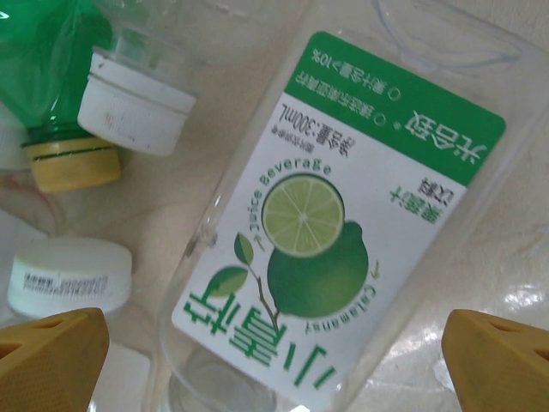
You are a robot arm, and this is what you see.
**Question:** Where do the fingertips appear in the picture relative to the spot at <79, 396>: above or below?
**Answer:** Above.

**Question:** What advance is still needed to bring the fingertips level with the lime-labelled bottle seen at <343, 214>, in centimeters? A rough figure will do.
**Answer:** Roughly 1cm.

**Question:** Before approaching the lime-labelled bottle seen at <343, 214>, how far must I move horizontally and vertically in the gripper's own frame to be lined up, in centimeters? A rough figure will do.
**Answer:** Right by 2cm, then up by 3cm.

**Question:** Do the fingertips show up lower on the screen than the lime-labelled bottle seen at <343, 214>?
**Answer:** Yes.

